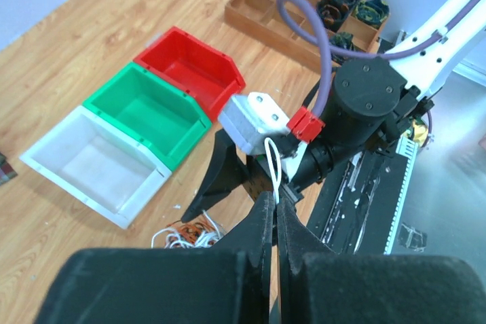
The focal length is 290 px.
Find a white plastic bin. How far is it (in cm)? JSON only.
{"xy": [98, 164], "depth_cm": 52.7}
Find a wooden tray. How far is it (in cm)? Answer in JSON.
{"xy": [252, 14], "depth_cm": 73.8}
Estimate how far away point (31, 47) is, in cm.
60.0
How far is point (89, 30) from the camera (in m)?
0.641
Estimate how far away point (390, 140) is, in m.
0.323
